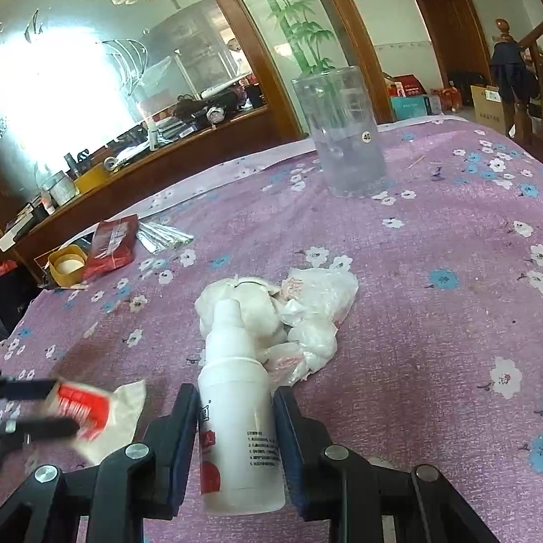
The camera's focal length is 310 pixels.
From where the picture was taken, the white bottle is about 0.09 m away.
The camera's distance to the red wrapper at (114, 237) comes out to 0.48 m.
